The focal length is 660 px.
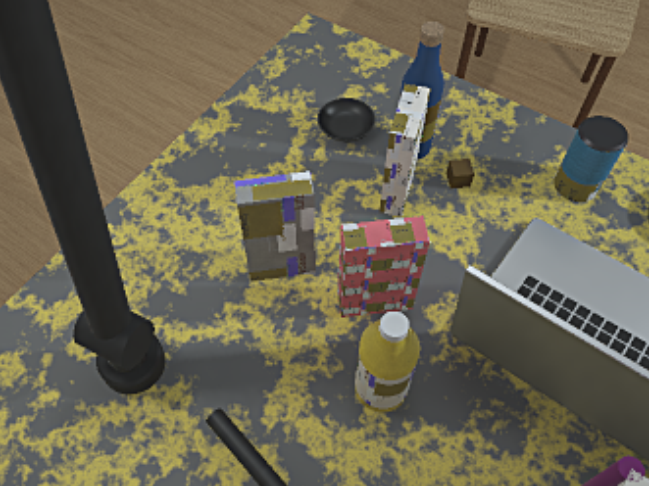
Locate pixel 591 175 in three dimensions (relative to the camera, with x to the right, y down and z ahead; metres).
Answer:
(0.376, -0.095, 0.956)

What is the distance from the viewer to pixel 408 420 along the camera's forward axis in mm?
828

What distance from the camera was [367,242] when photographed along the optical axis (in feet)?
2.511

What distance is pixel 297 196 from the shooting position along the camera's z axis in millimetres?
784

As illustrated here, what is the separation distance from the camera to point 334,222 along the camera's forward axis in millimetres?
991

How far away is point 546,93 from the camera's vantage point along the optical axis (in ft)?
7.689

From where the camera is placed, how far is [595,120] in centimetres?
93.8

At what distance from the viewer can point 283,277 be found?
3.080ft

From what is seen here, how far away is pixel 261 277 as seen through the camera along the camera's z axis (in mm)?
928

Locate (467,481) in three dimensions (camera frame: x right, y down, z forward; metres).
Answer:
(0.169, 0.284, 0.789)

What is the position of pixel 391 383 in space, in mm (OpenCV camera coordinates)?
(75, 159, 747)

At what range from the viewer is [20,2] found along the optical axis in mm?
435
